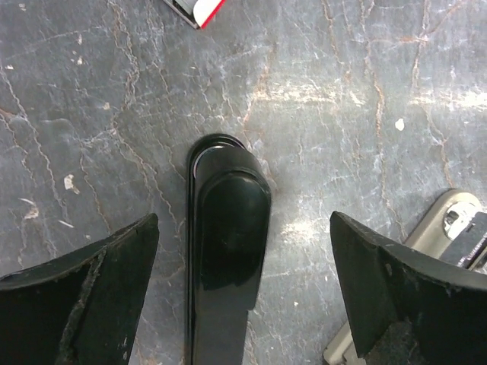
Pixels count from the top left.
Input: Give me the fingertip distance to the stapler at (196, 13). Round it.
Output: ~11 cm
